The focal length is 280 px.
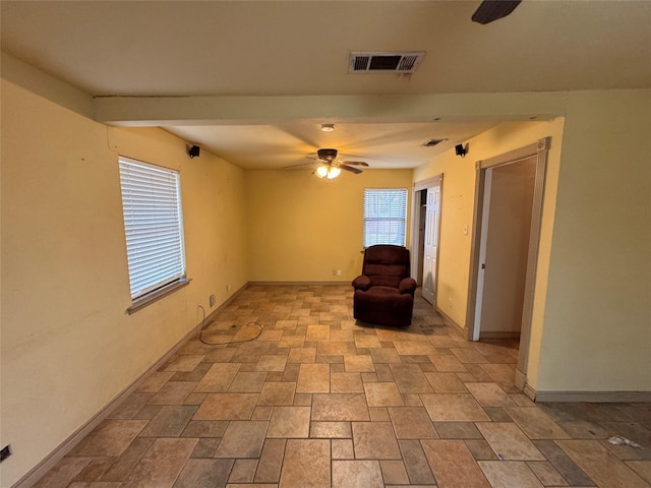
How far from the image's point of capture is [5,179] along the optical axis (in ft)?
4.82

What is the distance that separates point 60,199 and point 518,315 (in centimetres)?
453

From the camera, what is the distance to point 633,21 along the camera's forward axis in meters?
1.22

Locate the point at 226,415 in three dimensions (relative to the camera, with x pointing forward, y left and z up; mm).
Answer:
(2119, 764, -1320)

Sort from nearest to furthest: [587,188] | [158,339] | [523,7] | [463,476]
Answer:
[523,7] < [463,476] < [587,188] < [158,339]

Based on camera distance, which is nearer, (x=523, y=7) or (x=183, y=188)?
(x=523, y=7)

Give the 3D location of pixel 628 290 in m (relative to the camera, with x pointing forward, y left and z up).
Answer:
(2.13, -2.34, -0.36)

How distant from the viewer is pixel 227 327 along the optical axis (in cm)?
373

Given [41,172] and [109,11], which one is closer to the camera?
[109,11]

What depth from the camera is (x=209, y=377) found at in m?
2.62

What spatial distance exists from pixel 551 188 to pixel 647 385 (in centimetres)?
181

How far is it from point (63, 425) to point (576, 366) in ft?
12.3

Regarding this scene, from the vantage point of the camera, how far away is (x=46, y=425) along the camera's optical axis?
1.67m

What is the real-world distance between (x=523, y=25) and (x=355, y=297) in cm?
319

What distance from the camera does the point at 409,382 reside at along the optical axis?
8.28ft

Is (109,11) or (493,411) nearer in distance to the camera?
(109,11)

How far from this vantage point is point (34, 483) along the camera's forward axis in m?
1.59

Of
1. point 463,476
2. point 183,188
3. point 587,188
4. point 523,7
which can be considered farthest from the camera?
point 183,188

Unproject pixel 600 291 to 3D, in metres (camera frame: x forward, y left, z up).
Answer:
(2.14, -2.14, -0.37)

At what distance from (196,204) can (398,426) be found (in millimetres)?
3265

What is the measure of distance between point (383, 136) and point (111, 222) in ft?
8.78

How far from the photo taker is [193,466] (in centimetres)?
169

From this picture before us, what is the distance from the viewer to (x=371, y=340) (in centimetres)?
337
